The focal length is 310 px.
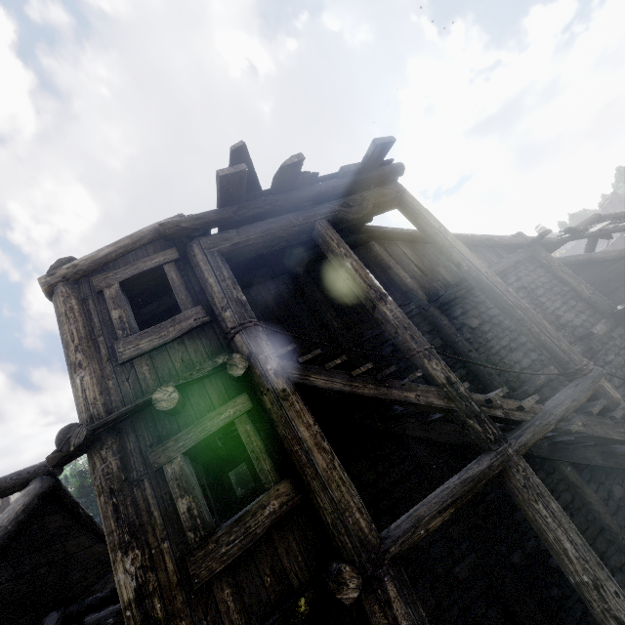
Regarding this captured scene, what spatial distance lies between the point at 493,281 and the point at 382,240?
12.5ft

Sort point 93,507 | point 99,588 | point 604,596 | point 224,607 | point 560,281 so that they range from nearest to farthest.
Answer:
point 224,607, point 604,596, point 99,588, point 560,281, point 93,507

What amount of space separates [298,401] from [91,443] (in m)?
2.53

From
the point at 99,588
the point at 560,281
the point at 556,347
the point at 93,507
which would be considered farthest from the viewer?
the point at 93,507

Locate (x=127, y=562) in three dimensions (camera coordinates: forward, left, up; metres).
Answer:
(3.26, 1.93, -2.61)

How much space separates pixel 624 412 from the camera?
491 cm

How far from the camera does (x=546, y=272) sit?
9.48m

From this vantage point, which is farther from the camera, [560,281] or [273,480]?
[560,281]

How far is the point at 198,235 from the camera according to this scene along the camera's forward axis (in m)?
5.41

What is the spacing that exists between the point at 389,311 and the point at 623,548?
21.4 feet

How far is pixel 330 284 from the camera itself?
316 inches

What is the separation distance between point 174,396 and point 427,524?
11.2 ft

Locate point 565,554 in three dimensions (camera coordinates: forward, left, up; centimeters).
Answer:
(382, -310, -296)

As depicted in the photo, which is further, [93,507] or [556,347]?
[93,507]

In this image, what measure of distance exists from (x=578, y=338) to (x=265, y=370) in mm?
8623

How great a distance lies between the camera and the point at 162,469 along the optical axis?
3822 mm

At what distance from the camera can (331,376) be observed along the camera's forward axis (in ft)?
15.0

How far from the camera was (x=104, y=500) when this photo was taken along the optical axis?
3525 millimetres

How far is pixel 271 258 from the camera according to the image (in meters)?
7.19

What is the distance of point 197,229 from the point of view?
5359mm

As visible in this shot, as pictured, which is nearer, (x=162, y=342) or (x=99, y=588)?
(x=162, y=342)

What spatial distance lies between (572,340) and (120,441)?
10292 mm

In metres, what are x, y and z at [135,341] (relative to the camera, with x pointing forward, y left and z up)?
(4.48, 2.54, -0.41)
